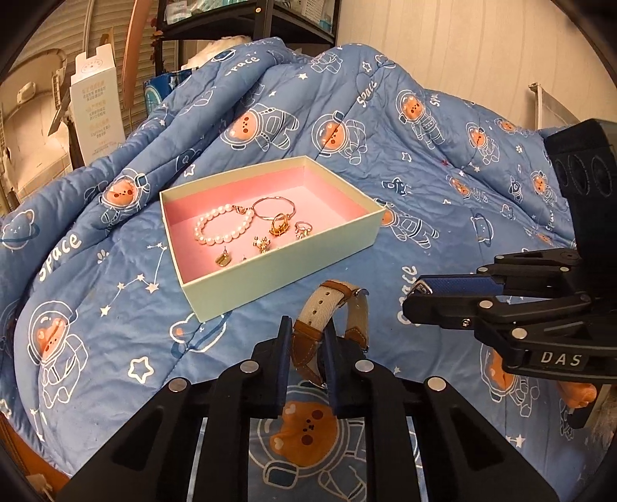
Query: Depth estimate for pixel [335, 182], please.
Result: 27.4cm
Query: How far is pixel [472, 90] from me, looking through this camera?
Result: 79.4cm
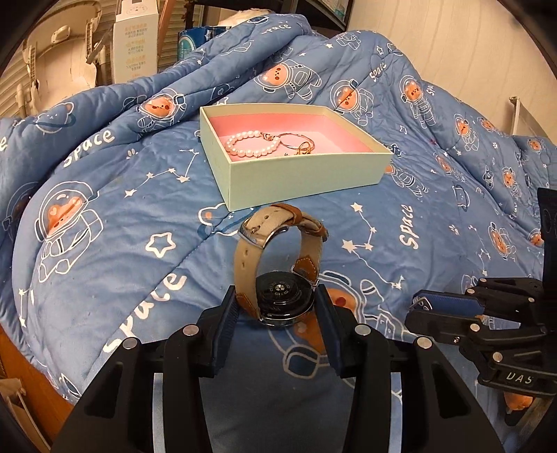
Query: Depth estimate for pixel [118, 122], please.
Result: 18.6cm
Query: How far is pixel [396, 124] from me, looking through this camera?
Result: 38.1cm
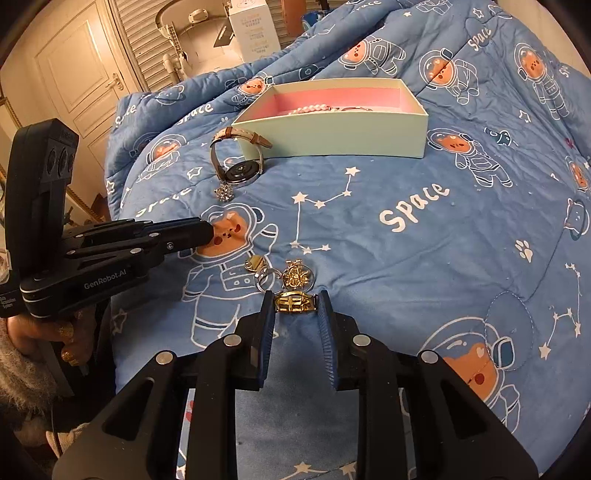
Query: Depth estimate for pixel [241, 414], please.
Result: 9.0cm
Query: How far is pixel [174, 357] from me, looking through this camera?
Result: 6.5cm
